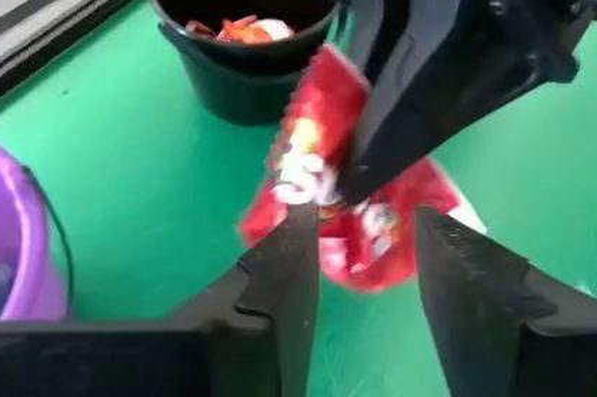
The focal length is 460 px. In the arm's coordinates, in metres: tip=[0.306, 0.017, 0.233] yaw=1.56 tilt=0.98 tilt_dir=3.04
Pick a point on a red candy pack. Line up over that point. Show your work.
Red candy pack: pixel (366, 230)
Spot straight below the gripper: (295, 384)
Gap right in the picture ≈ 0.008 m
Gap up in the picture ≈ 0.016 m
Picture right, in the arm's axes = (cos(yaw), sin(yaw)) = (cos(1.56), sin(1.56)) = (0.011, 1.000)
Picture up, in the arm's axes = (-sin(yaw), cos(yaw)) = (-1.000, 0.011)
Move = gap right × picture right + gap up × picture up = 0.008 × (0.011, 1.000) + 0.016 × (-1.000, 0.011) = (-0.016, 0.008) m
New position = tip + move = (0.306, 0.017) + (-0.016, 0.008) = (0.290, 0.025) m
Length of the move = √((-0.016)² + 0.008²) = 0.018 m
Lined up before the move (within 0.02 m)? 0.018 < 0.02, so yes
